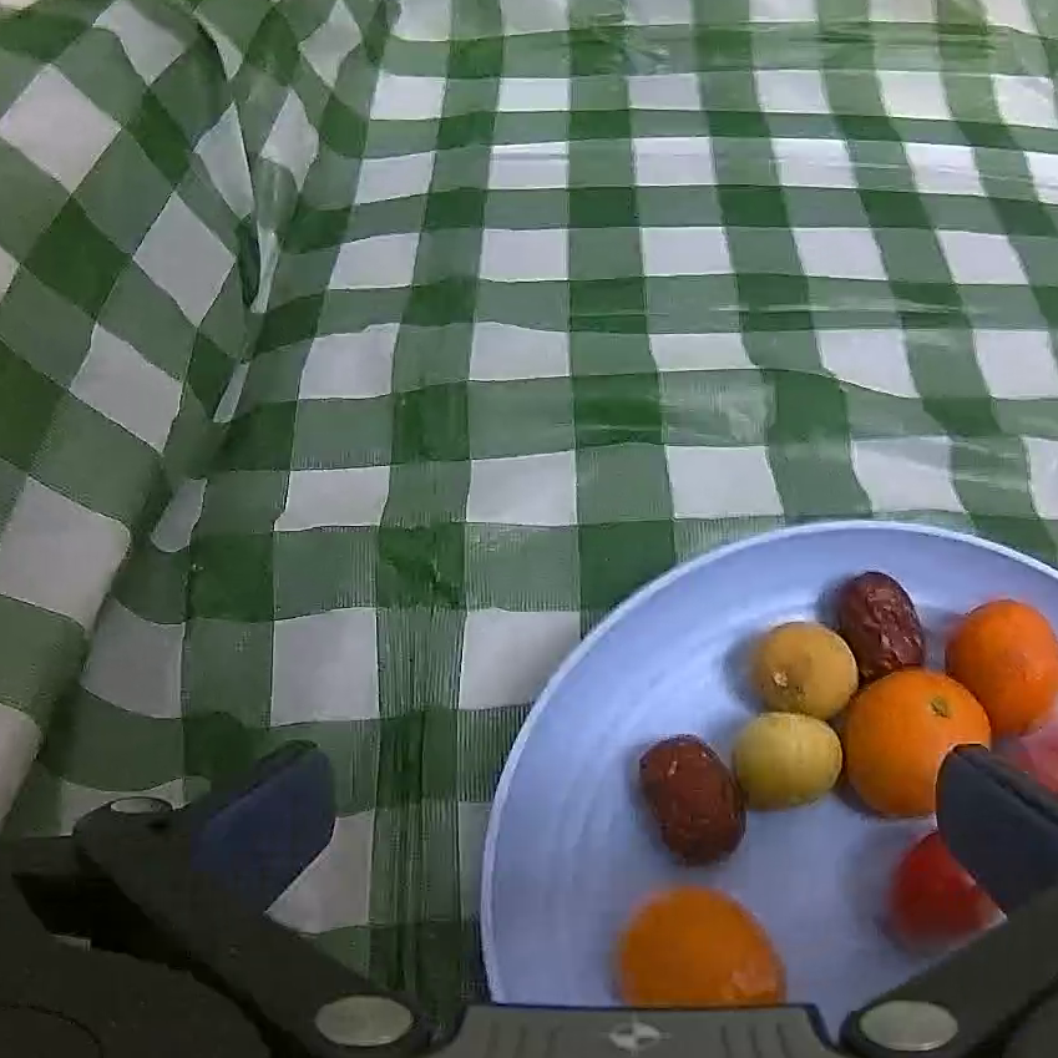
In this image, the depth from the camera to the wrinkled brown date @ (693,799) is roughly 21.3 cm.
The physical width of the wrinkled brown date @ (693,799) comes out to 2.2 cm.
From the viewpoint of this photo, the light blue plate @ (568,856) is 21.0 cm away.
